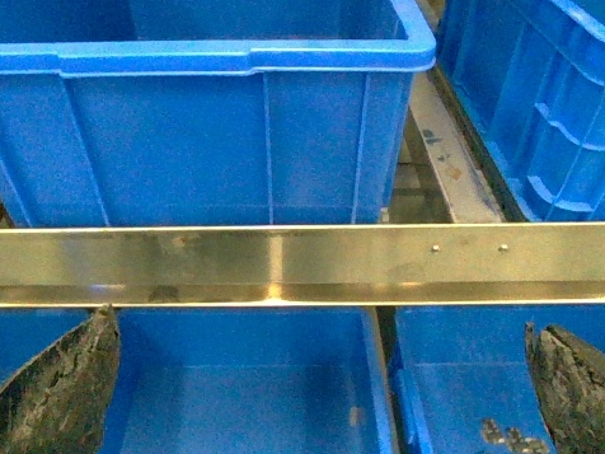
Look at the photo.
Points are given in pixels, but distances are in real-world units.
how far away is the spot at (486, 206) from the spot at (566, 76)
The distance is about 11.7 cm.
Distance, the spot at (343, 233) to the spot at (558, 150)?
Best guess: 20.1 cm.
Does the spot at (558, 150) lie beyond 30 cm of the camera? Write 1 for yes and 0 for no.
1
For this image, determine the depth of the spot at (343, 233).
Estimated at 34.4 cm.
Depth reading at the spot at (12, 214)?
Around 41.2 cm.
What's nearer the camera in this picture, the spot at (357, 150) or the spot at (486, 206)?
The spot at (357, 150), it seems.
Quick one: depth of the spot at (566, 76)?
I'd say 39.8 cm.
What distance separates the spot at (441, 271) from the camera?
It's roughly 38.6 cm from the lens.
